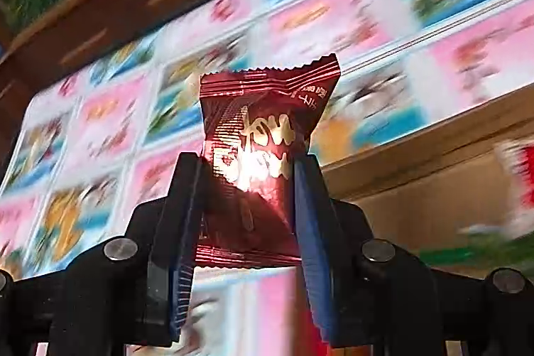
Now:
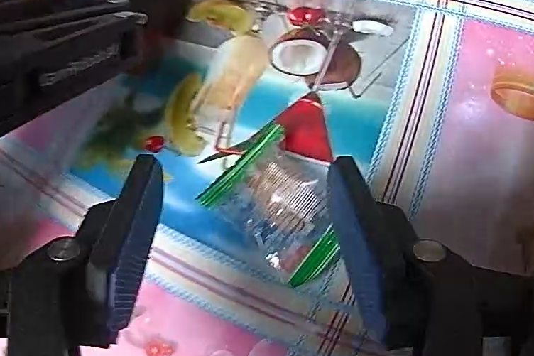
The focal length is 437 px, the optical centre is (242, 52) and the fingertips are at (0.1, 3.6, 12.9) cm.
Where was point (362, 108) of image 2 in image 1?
out of view
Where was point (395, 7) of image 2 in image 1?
[216, 288]
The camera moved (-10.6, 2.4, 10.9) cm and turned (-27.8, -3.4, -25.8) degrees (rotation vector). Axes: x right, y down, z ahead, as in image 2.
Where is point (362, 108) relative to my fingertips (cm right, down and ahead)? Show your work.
Same point in image 1: out of view, so can't triangulate
Depth by eye ≈ 16.9 cm
Right of the camera ≈ 4.8 cm
Down from the camera ≈ 2.2 cm
From the fingertips = (right, down, depth) - fingertips = (4.8, 2.2, 16.9) - (0.1, 3.6, 12.9) = (4.7, -1.4, 4.0) cm
If I closed now, would that point be between the fingertips? no
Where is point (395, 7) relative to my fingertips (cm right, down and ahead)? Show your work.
Same point in image 1: (216, 288)
Lens distortion: too large to triangulate
Depth by eye ≈ 19.2 cm
Right of the camera ≈ 7.1 cm
Down from the camera ≈ -2.1 cm
From the fingertips = (right, down, depth) - fingertips = (7.1, -2.1, 19.2) - (0.1, 3.6, 12.9) = (7.0, -5.7, 6.3) cm
If I closed now, would that point be between the fingertips? no
